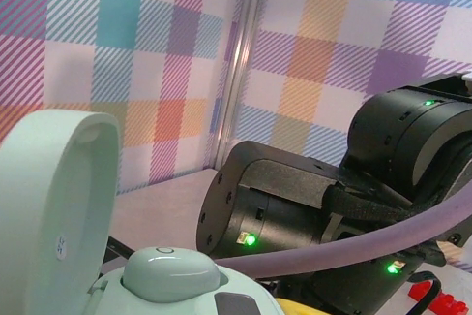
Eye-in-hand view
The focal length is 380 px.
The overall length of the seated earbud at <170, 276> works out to 2.1cm.
